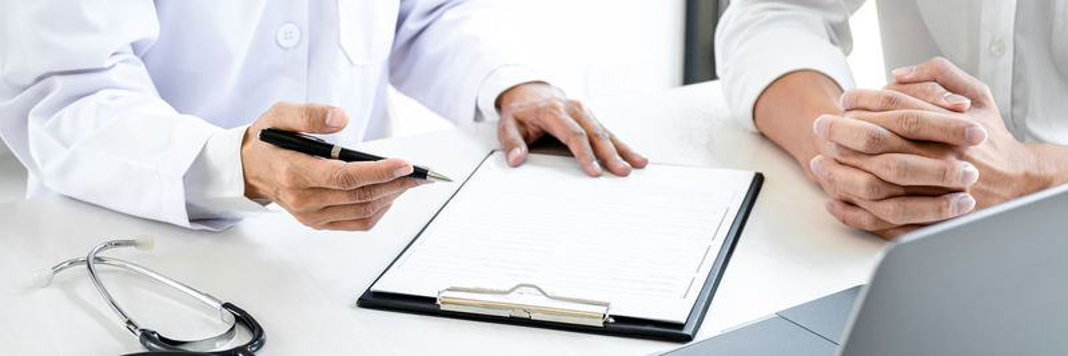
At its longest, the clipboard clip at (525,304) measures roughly 111 mm.
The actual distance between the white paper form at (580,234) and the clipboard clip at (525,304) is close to 124 mm.
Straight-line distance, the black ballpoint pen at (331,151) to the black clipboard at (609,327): 250 mm.
